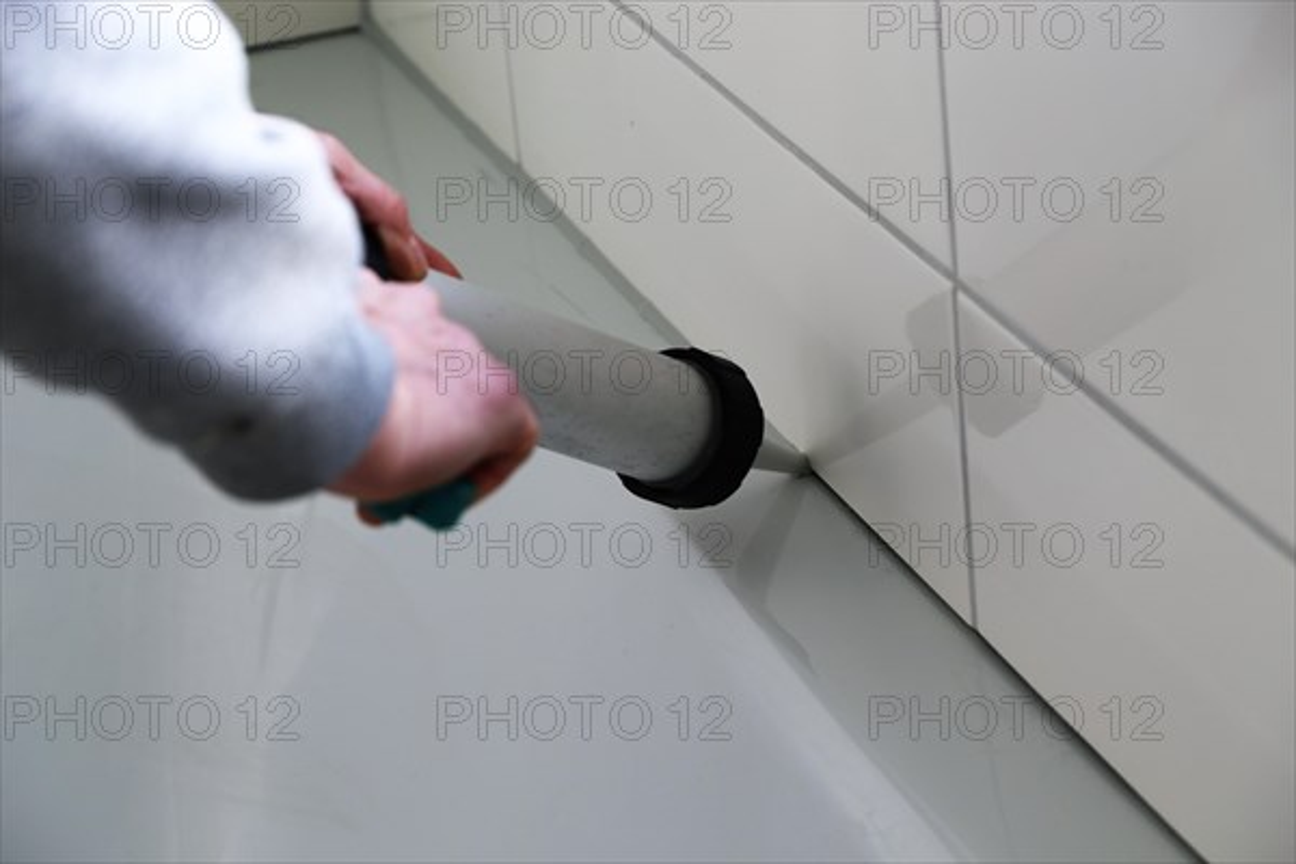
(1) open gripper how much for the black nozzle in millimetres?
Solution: 56
